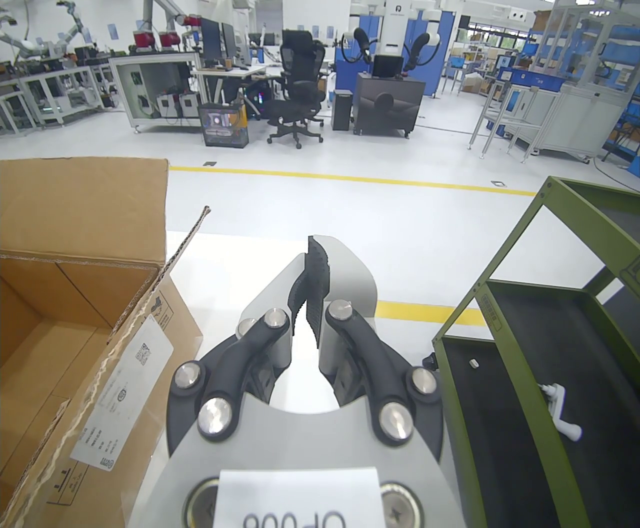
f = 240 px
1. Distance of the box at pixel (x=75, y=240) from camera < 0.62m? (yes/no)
yes
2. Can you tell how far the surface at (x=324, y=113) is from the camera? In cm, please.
376.9
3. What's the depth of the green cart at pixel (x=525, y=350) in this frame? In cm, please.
56.4
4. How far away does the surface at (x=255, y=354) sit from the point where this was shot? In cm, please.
7.7
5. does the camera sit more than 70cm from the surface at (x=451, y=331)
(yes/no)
yes
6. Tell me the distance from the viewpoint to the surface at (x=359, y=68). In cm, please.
354.6
